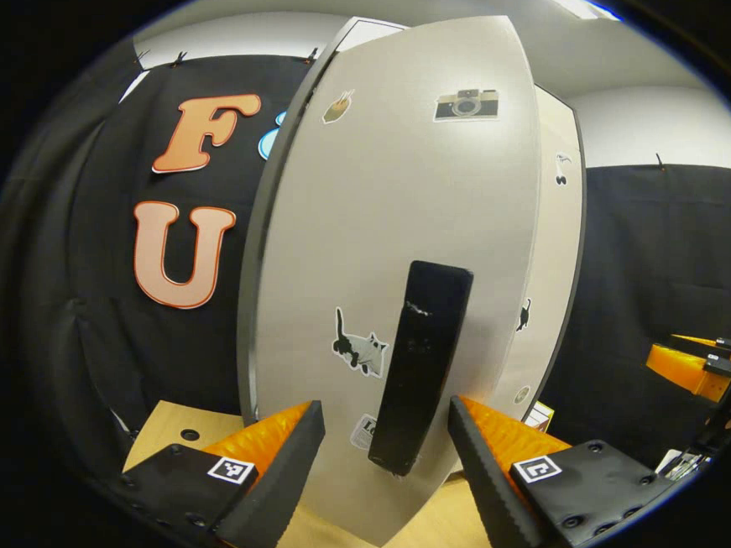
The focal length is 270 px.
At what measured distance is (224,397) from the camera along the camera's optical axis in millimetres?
672

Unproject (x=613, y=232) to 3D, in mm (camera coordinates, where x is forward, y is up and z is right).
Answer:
(790, 222, 1076)

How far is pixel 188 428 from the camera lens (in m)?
0.512

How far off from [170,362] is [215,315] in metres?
0.251

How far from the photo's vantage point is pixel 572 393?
76.0cm

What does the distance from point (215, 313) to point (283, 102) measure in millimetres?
730

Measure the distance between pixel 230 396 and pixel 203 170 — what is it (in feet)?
2.460

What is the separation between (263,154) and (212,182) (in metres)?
0.162

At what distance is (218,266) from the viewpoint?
636 mm

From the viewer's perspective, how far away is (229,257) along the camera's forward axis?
2.109 feet

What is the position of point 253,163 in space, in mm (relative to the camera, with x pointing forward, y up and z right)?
(635, 343, -310)

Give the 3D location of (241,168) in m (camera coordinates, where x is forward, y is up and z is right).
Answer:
(0.626, 0.326, -0.342)

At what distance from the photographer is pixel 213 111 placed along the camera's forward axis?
0.572 metres

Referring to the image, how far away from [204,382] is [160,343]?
0.614 feet

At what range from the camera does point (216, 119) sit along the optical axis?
1.905ft

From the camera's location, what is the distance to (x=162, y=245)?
576mm

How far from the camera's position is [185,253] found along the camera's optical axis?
60.3 cm

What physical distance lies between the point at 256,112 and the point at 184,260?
52.7cm
